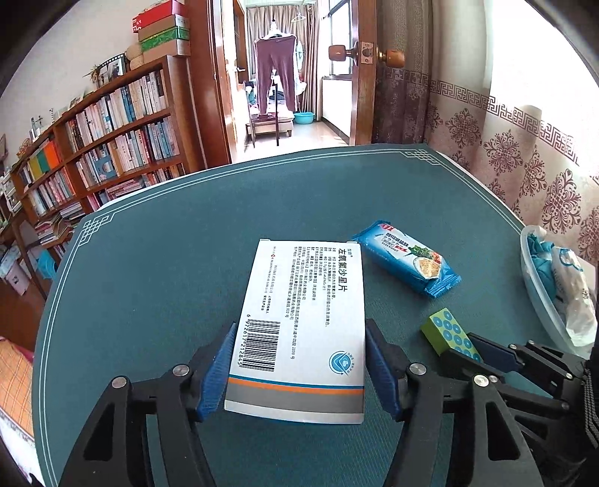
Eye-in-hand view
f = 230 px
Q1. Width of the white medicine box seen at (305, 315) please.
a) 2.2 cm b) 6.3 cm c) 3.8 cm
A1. b

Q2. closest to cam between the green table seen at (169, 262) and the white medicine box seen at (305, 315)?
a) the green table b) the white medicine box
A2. b

